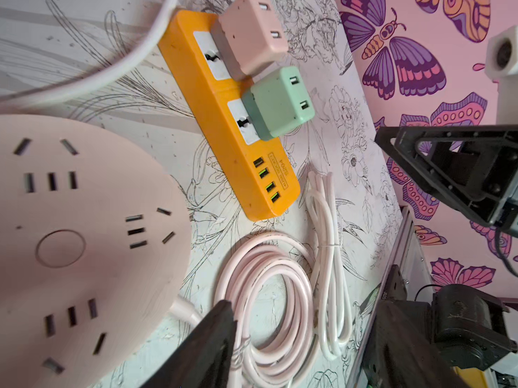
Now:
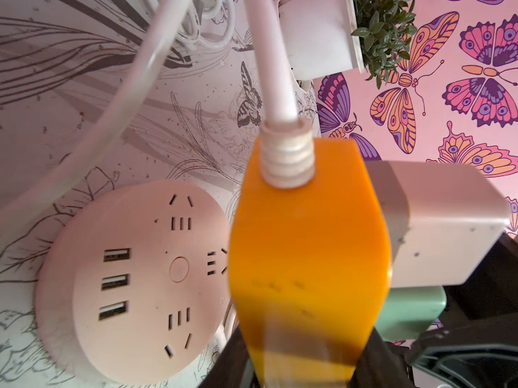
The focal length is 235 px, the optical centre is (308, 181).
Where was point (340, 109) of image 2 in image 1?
[372, 9]
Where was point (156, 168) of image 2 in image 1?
[39, 111]
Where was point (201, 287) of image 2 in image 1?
[118, 265]
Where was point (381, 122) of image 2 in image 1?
[433, 7]
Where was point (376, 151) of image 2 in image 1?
[430, 53]
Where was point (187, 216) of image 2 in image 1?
[67, 169]
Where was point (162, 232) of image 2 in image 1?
[5, 197]
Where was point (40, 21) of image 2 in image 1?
out of view
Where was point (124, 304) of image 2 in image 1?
out of view
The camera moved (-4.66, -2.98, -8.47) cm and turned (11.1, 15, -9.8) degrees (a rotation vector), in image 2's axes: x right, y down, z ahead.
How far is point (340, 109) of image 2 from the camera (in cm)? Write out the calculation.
Same point in image 1: (372, 9)
Lens distortion: small, but non-square pixels can throw off triangulation
Estimated depth ≈ 65.9 cm
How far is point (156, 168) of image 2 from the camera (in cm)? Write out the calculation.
Same point in image 1: (39, 111)
Lens distortion: small
Without the rotation = (39, 111) rotated by (-11.1, -15, 9.8) degrees = (-113, 72)
Shift in x = -113 − 156 = -269 px
Pixels from centre = -113 − 308 = -421 px
Depth = (focal length × move right − pixels from centre × move ahead) / shift = (235 × (-4.66) − (-421) × (-8.47)) / (-269) = (-1095.1 − 3565.87) / (-269) = -4660.97 / (-269) = 17.3 cm
